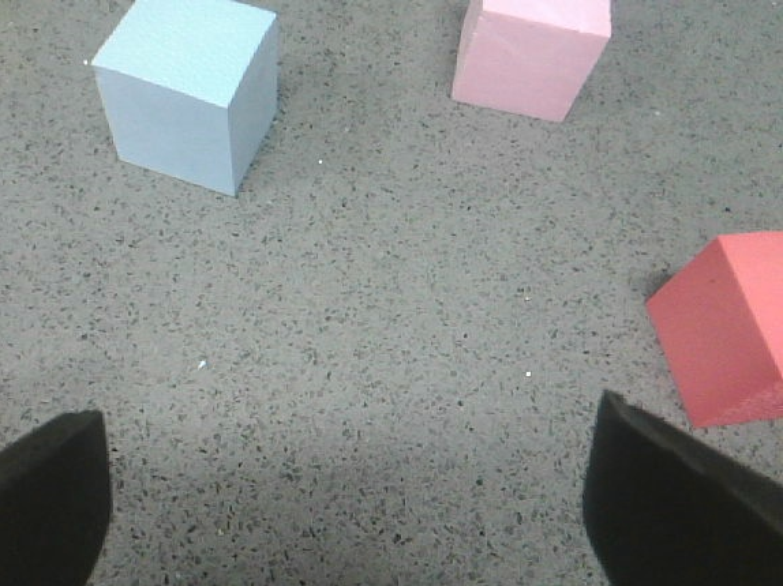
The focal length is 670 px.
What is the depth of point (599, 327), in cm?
31.1
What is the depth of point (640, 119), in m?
0.376
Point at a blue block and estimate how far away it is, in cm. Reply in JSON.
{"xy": [187, 67], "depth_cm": 27.9}
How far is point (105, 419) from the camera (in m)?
0.267
